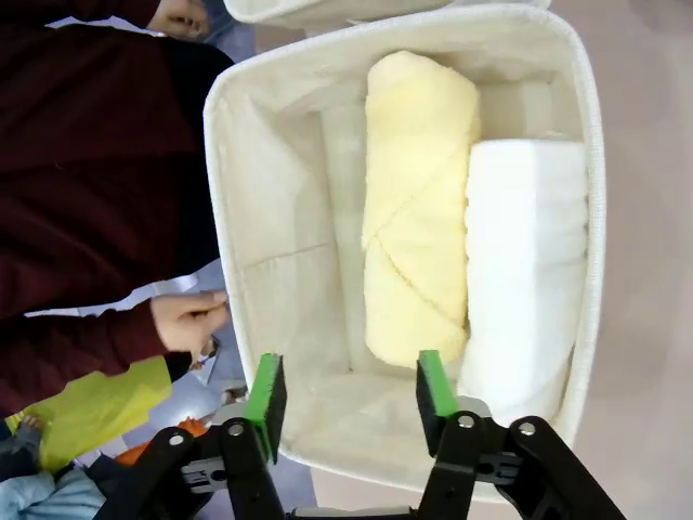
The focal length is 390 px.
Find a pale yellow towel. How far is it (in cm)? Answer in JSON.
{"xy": [417, 207], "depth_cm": 25.2}
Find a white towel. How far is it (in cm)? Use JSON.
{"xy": [524, 260], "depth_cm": 21.0}
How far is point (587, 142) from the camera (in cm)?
14.2
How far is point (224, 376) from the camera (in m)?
1.809
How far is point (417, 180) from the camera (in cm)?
24.9
